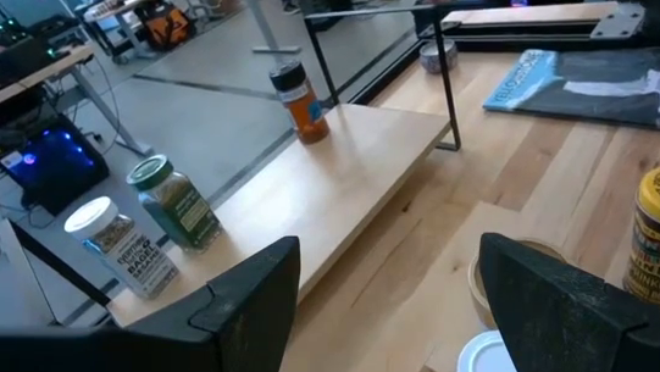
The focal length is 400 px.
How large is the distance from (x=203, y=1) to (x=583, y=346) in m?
6.323

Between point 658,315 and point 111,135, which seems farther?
point 111,135

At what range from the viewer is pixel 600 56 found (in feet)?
1.744

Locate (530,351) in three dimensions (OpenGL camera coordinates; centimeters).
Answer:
(4.1, -3.4, -7.9)

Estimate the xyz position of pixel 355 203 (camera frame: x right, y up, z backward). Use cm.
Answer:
(2.8, -1.8, -42.4)

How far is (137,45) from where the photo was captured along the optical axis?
5.852m

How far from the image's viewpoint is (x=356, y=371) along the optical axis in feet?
1.092

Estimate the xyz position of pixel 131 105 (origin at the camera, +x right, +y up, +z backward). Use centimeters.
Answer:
(-217.9, 88.4, -442.5)

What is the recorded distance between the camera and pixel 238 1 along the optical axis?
5.535 meters

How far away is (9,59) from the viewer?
2570mm

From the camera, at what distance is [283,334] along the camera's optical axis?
92mm

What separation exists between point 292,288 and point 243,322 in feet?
0.094

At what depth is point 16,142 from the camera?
2.689m

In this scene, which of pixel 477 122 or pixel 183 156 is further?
pixel 183 156

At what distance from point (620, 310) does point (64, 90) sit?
11.770 feet

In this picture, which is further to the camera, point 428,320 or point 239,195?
point 239,195

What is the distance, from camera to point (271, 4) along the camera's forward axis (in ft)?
16.690

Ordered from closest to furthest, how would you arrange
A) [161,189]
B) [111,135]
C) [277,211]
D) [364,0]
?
[161,189] < [277,211] < [111,135] < [364,0]

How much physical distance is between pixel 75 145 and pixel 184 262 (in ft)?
9.970

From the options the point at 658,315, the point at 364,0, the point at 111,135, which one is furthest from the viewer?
the point at 364,0

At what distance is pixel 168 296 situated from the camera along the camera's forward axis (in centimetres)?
41.5

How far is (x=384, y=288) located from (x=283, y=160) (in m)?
0.238
